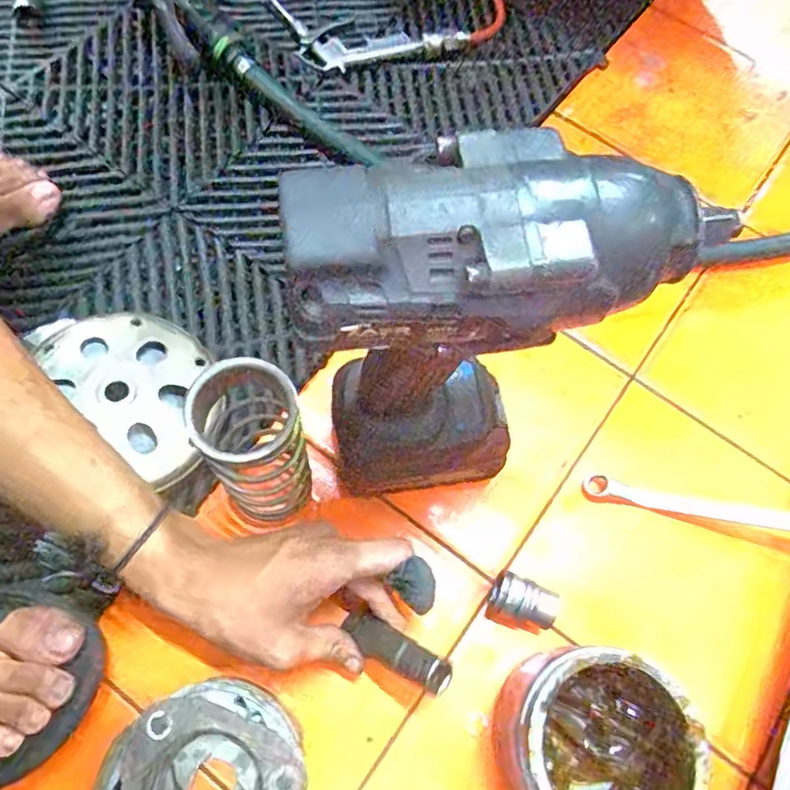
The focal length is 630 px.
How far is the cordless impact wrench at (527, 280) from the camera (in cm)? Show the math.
Edge pixels: (282, 227), (740, 227)
Real size across the line of sight ~ 23.6 cm
Apparent size = 740 - 282 = 458 px
Depth = focal length * real size / apparent size = 630 * 23.6 / 458 = 32.5 cm
